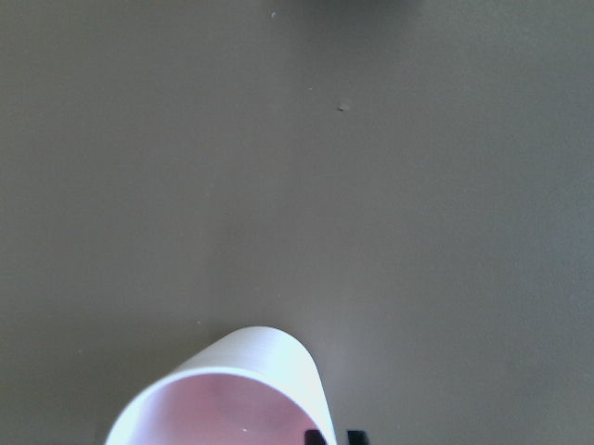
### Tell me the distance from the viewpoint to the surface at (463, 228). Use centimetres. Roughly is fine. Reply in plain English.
20 centimeters.

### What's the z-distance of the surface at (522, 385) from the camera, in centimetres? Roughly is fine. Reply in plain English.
I'd say 19 centimeters.

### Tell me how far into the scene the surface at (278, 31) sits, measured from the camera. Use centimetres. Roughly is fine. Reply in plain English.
The camera is 21 centimeters from the surface at (278, 31).

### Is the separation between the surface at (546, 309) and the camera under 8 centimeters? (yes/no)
No.

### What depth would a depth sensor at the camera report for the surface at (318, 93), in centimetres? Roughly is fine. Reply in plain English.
Somewhere near 21 centimeters.

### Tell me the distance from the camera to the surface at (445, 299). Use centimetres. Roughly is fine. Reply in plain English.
Estimated at 20 centimeters.

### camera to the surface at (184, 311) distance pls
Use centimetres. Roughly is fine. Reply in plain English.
Estimated at 22 centimeters.

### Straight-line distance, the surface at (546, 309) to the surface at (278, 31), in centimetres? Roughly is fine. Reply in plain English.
18 centimeters

